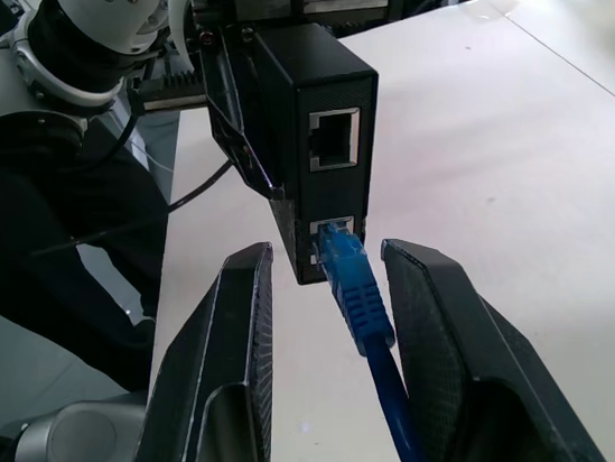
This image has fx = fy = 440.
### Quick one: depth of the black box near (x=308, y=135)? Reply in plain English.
The depth of the black box near (x=308, y=135) is 102 mm.

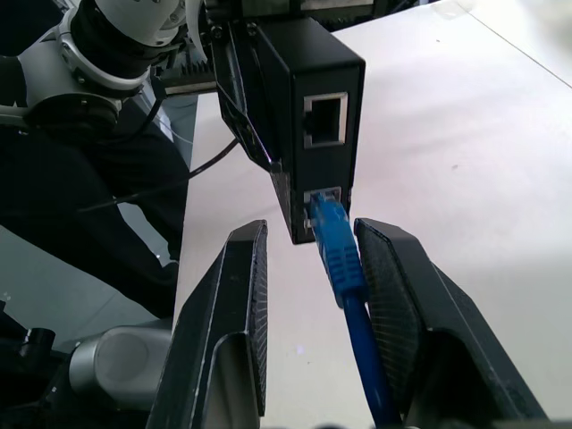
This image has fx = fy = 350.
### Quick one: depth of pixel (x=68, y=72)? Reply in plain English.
The depth of pixel (x=68, y=72) is 235 mm.

